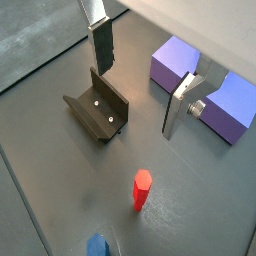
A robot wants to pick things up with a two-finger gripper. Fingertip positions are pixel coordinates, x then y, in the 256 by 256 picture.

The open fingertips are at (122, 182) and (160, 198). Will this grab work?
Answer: Yes

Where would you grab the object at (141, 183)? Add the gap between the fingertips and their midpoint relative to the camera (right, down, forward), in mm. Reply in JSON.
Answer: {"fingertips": [[126, 183], [156, 196]], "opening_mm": 44, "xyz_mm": [23, 67, 222]}

